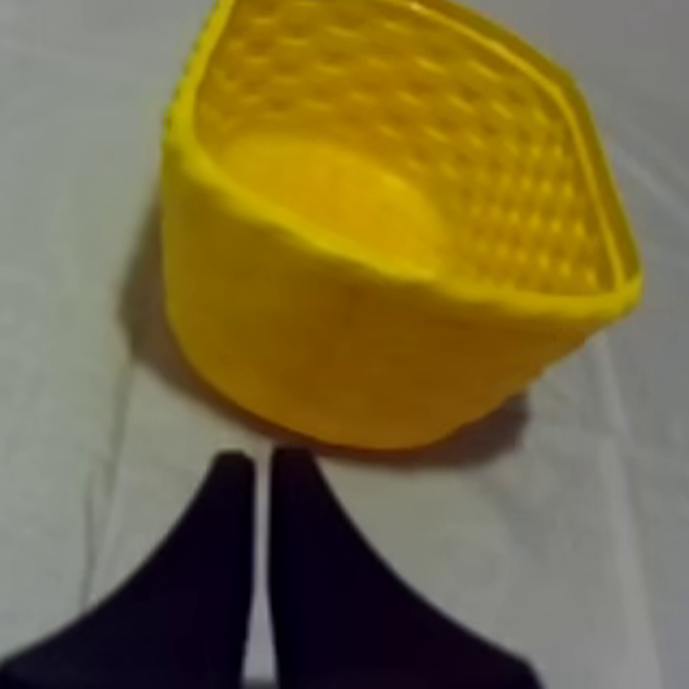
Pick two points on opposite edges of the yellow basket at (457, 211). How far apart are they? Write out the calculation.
Actual size ≈ 16.1 cm
Edge pixels: (165, 133), (620, 314)
Size in the image = sqrt((620 - 165)^2 + (314 - 133)^2) = 490 px
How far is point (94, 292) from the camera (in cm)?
34.3
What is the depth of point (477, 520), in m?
0.32
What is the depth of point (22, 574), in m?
0.25
